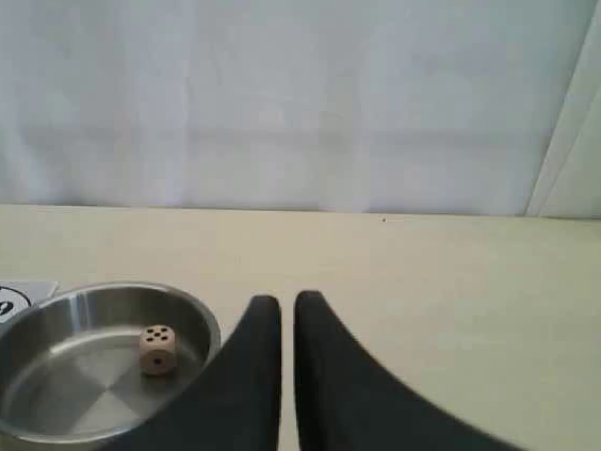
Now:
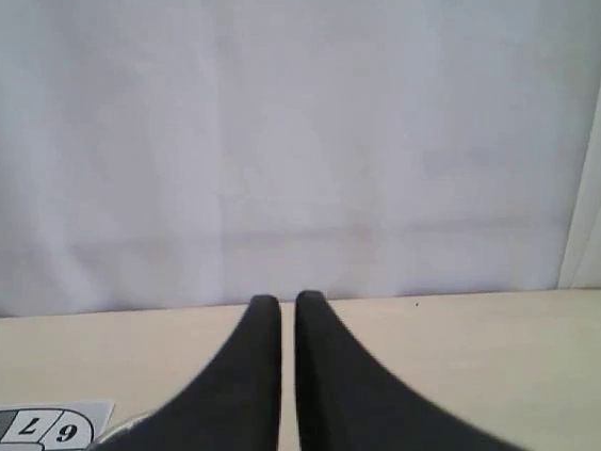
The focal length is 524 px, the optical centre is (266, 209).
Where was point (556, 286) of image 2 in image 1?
[525, 213]
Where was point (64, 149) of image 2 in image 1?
[17, 16]
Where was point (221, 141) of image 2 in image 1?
[192, 22]
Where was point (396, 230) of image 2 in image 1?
[370, 141]
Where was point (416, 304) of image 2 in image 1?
[382, 220]
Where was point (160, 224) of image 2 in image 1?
[120, 113]
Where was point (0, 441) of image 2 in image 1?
out of view
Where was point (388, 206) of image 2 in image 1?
[364, 113]
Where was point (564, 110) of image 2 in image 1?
[557, 22]
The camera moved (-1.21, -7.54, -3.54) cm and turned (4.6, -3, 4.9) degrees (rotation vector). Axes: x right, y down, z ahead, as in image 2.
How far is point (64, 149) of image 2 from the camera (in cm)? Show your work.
In image 1: (17, 16)
Lens distortion: small
With the camera's turn undone = (17, 16) rotated by (-4.6, 3, -4.9) degrees = (42, 86)
Shift in y = 86 - 149 = -63 px
Pixels from centre = 86 - 209 = -123 px
Depth = (focal length * move down - pixels from centre * move ahead) / shift = (524 * (-7.54) - (-123) * (-3.54)) / (-63) = (-3950.96 - 435.42) / (-63) = -4386.38 / (-63) = 69.6 cm
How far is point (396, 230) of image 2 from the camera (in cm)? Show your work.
In image 1: (370, 141)
Lens distortion: small
With the camera's turn undone = (370, 141) rotated by (-4.6, 3, -4.9) degrees = (393, 173)
Shift in y = 173 - 230 = -57 px
Pixels from centre = 173 - 209 = -36 px
Depth = (focal length * move down - pixels from centre * move ahead) / shift = (524 * (-7.54) - (-36) * (-3.54)) / (-57) = (-3950.96 - 127.44) / (-57) = -4078.4 / (-57) = 71.6 cm
